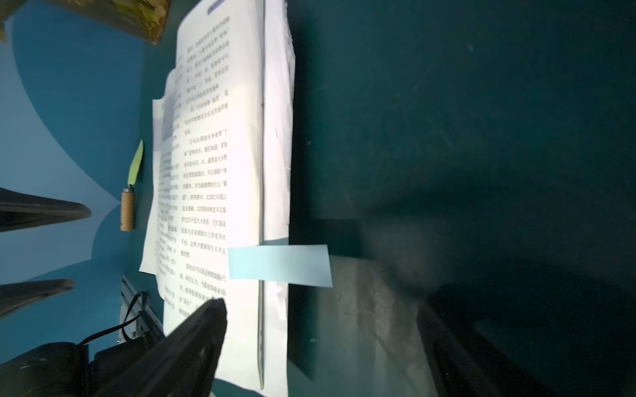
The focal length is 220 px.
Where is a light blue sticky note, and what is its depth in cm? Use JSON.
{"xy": [288, 263], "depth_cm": 11.6}
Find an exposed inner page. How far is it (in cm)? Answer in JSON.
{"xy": [210, 189], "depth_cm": 16.9}
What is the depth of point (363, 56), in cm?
12.8
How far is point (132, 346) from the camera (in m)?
0.312
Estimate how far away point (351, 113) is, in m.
0.131
